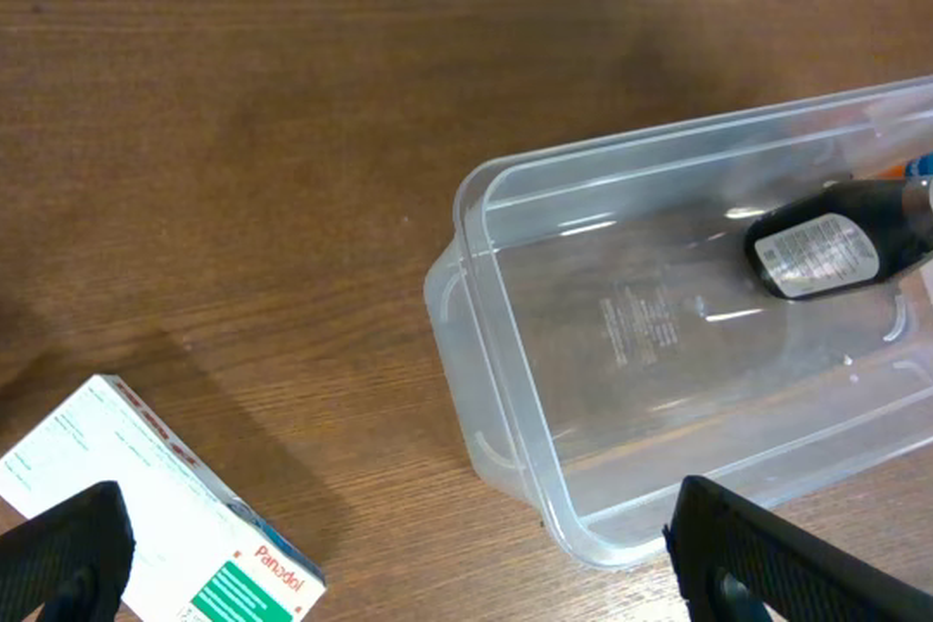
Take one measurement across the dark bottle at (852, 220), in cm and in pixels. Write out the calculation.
Real span ≈ 4.9 cm
Opposite edges: (844, 184), (868, 286)
Span in pixels = √((868 - 844)² + (286 - 184)²) = 105 px
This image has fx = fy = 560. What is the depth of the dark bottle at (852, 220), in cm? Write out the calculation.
Depth = focal length × real span / span in pixels = 560 × 4.9 / 105 = 26.1 cm
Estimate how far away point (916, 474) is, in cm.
31.8
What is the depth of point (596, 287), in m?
0.294
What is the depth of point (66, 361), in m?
0.233
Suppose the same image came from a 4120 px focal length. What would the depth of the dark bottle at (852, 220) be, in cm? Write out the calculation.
Depth = focal length × real span / span in pixels = 4120 × 4.9 / 105 = 192.3 cm
